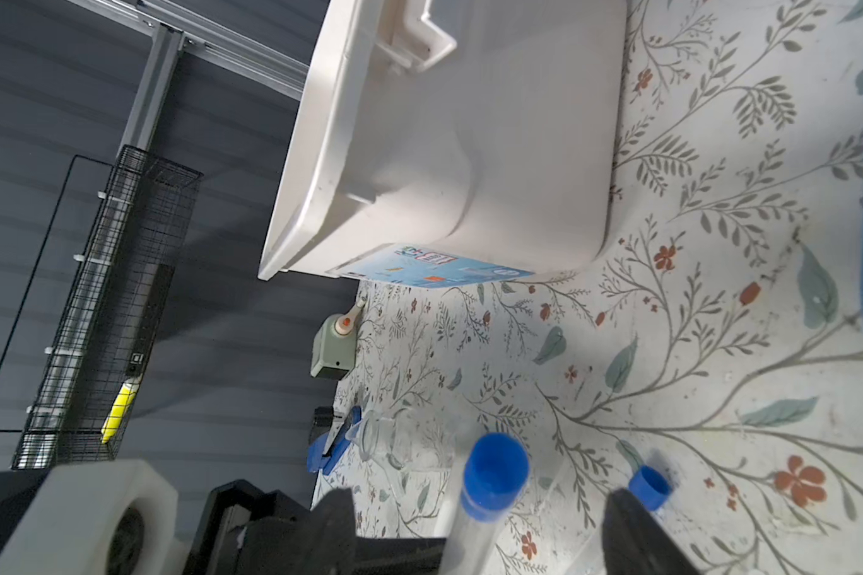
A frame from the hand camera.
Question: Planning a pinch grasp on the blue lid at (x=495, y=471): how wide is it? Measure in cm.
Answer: 1.4 centimeters.

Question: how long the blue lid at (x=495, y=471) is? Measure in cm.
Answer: 2.2 centimeters.

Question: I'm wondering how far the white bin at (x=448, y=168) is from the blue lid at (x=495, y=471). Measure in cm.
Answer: 12.8 centimeters.

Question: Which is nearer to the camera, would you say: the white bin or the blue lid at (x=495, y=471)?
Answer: The blue lid.

